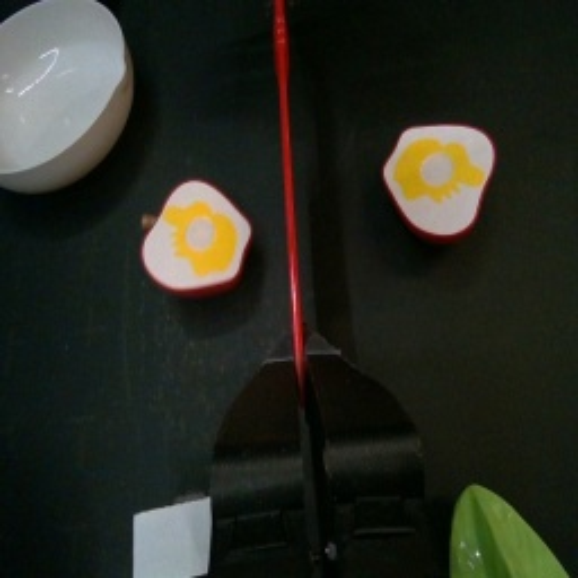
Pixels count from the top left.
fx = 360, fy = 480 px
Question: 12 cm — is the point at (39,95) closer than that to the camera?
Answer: No.

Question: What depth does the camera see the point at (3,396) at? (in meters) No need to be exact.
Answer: 0.22 m.

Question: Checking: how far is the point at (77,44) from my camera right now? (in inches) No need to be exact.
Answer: 12 in.

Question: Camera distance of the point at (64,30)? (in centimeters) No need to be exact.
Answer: 30 cm.

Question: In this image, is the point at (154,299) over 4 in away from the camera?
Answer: Yes.

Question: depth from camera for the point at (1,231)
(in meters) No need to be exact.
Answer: 0.25 m.

